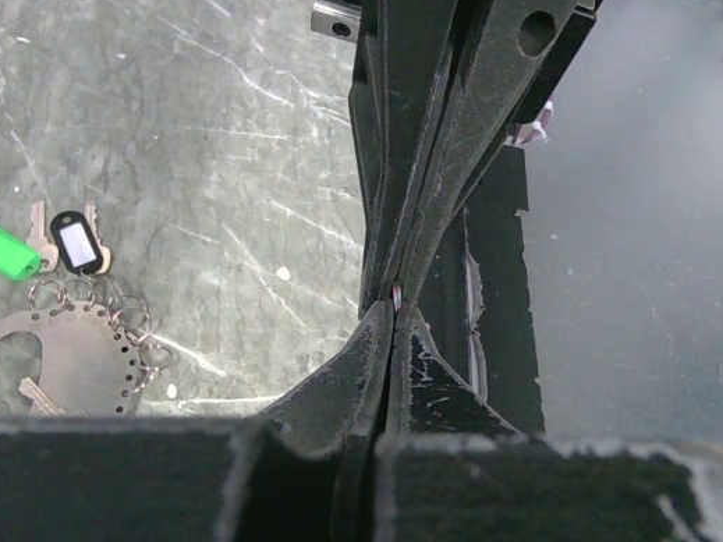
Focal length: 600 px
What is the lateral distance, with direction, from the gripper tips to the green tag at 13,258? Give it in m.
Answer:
0.251 metres to the left
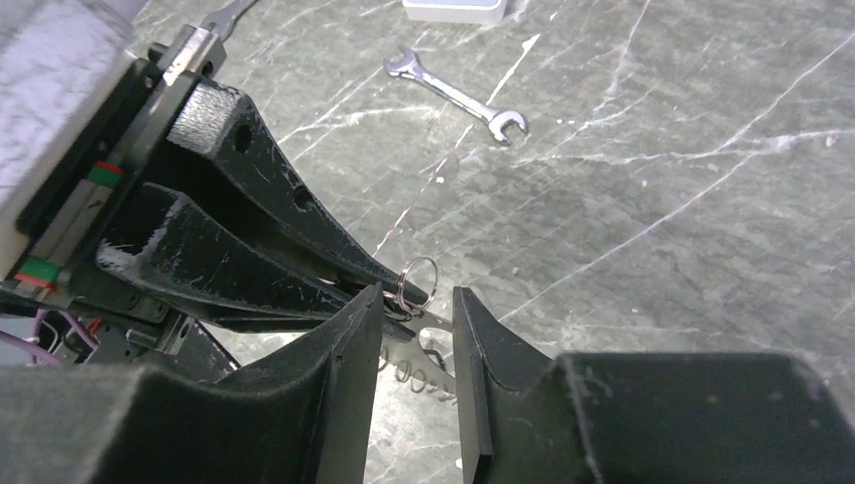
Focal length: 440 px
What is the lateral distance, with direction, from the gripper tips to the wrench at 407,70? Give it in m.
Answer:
0.024 metres to the left
